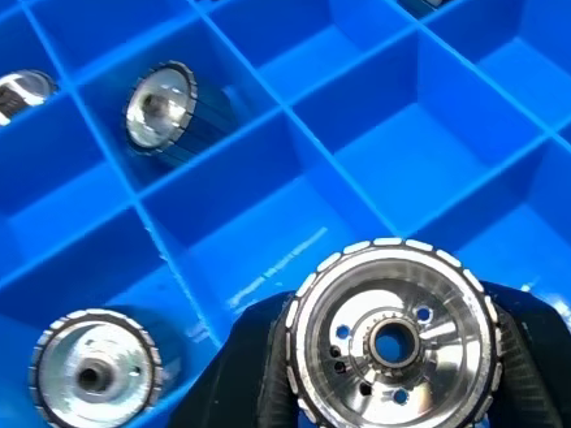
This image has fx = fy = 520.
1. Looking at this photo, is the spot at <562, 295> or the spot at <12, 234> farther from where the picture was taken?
The spot at <12, 234>.
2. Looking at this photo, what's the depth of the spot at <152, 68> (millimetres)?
181 mm.
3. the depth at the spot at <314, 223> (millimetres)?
169 mm.
